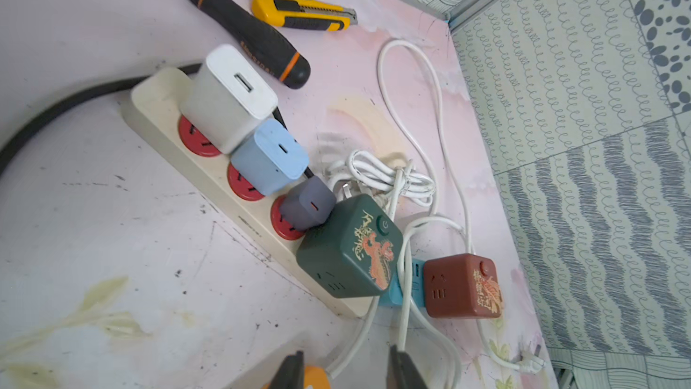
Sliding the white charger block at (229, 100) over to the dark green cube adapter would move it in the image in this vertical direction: down.
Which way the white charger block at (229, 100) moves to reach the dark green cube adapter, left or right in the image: right.
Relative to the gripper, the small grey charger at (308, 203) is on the left.
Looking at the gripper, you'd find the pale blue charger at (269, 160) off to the left in this shot.
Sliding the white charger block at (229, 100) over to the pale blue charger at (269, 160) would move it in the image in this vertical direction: down.
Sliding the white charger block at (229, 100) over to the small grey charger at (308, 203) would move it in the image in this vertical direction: down.
